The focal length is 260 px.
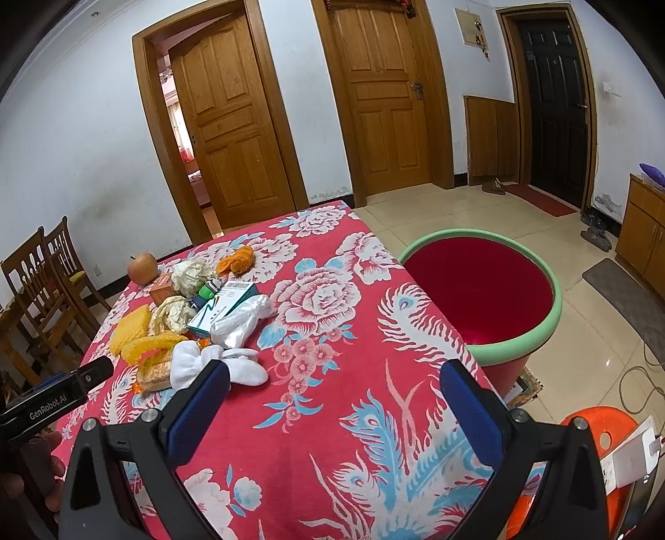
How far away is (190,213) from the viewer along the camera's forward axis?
5.476ft

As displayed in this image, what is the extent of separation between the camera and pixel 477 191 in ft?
6.296

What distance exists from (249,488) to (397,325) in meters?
0.189

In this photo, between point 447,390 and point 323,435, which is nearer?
point 447,390

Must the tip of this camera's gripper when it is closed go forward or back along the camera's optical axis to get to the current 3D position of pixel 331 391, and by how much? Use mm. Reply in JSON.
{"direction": "forward", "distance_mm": 62}

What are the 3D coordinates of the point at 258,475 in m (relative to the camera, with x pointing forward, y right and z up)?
(0.140, -0.054, -0.133)

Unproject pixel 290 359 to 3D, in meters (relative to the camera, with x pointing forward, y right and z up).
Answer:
(0.226, -0.040, -0.065)

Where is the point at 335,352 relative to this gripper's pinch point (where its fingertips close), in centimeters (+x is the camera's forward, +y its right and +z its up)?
(9.3, 0.0, -2.0)

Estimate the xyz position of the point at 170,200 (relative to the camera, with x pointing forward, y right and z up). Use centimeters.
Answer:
(155.8, -122.6, 66.3)

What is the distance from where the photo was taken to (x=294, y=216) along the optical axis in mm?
525

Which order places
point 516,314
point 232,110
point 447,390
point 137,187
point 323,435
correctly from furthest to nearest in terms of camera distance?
point 232,110 > point 137,187 > point 516,314 > point 323,435 > point 447,390

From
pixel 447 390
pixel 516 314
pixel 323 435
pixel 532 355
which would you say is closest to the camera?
pixel 447 390

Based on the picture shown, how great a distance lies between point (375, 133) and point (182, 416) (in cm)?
227.0

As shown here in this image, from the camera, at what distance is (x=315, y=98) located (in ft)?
4.633

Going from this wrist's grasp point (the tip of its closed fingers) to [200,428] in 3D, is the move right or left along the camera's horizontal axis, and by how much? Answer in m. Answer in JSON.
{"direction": "left", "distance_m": 0.052}

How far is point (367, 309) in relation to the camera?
259 mm

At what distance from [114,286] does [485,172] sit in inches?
147.02

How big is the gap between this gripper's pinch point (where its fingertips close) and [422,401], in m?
0.088

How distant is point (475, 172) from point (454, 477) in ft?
8.440

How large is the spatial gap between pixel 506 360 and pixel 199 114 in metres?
2.414

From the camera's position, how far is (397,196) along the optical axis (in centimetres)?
203.6

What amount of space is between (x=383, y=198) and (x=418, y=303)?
200.7cm

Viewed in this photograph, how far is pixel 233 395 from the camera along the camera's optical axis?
0.201 meters

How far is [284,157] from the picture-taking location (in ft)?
5.362

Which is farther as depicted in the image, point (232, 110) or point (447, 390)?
point (232, 110)

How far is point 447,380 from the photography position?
0.336 ft

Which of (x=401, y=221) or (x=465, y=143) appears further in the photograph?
(x=465, y=143)
